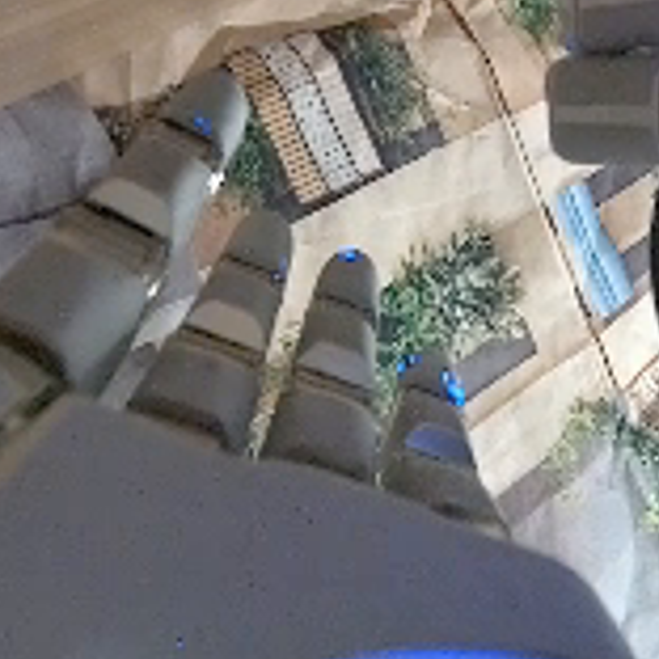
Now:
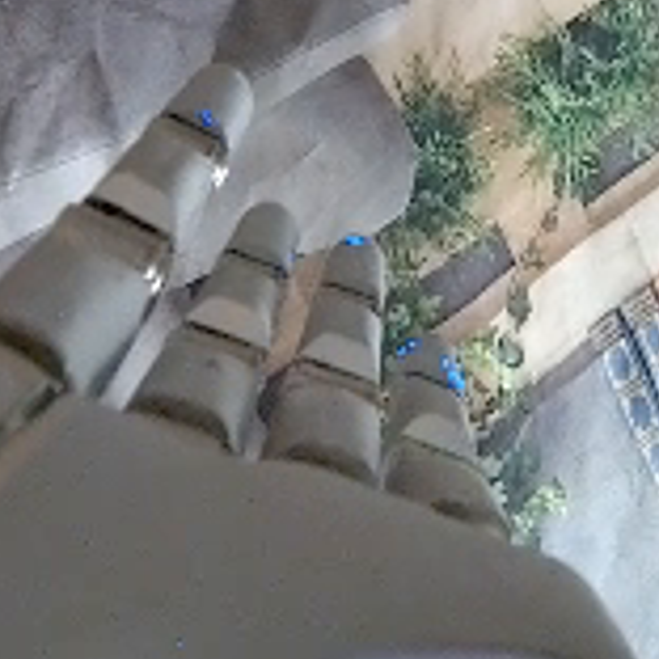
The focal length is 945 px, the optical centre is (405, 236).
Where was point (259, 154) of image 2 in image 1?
hidden
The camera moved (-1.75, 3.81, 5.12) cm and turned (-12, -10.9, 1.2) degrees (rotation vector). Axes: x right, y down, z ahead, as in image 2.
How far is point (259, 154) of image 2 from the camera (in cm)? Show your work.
Same point in image 1: hidden, so can't triangulate
Estimated depth ≈ 58.5 cm
